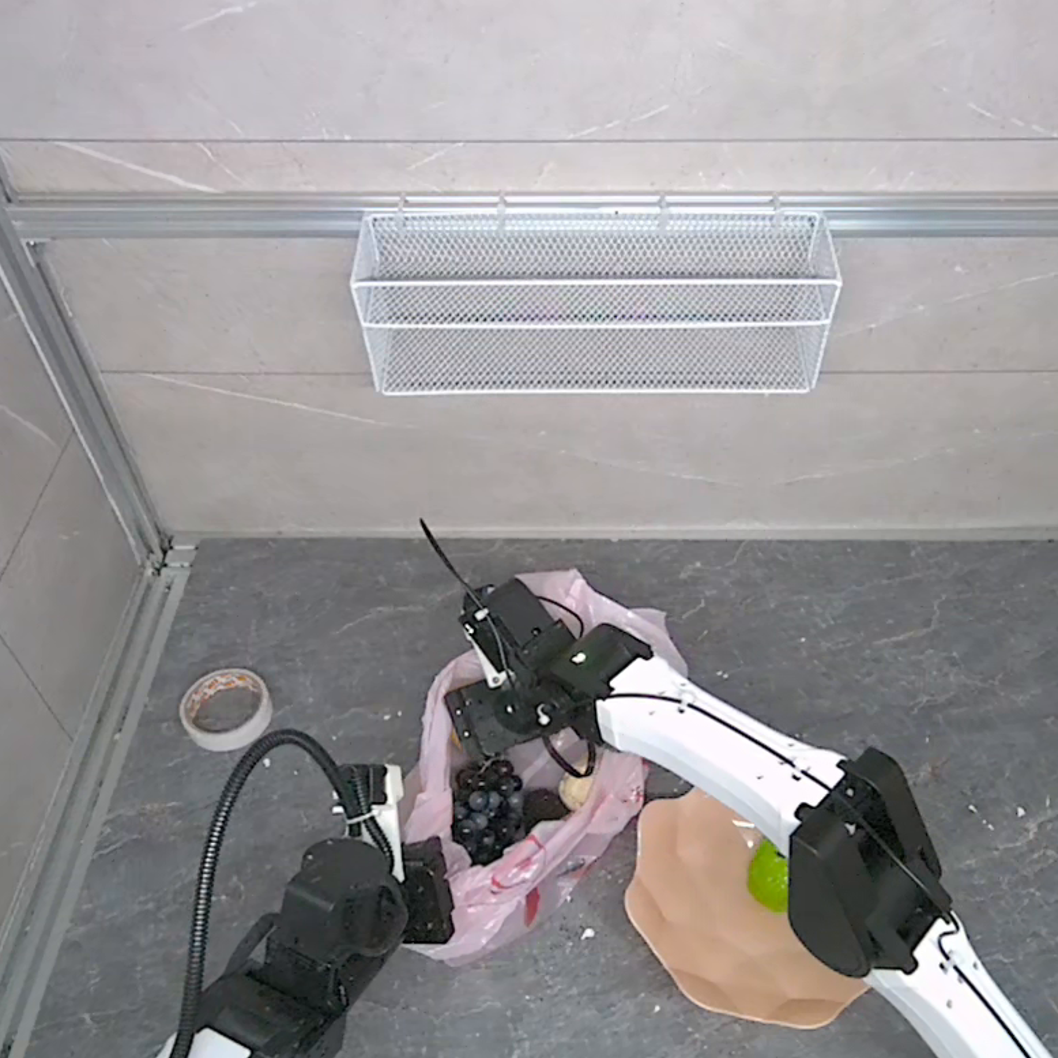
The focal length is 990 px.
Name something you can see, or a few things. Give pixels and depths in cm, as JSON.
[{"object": "white wire mesh basket", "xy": [448, 315], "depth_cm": 95.6}]
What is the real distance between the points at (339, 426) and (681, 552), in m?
0.430
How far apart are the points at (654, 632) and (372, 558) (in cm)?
46.5
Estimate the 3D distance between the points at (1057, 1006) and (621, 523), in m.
0.707
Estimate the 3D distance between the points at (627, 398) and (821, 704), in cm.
40.3
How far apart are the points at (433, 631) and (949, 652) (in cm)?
58.7
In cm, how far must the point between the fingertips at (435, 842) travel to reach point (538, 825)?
9.2
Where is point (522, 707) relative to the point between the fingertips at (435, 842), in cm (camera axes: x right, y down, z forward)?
7.7, -11.9, -3.2
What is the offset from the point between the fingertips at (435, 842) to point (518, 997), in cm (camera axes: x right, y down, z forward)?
7.1, 14.1, 1.8
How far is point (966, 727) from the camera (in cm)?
106.1
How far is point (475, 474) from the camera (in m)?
1.189
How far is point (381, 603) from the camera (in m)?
1.167
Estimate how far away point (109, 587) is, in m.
1.171
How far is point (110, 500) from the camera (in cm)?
117.4
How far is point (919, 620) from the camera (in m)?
1.154
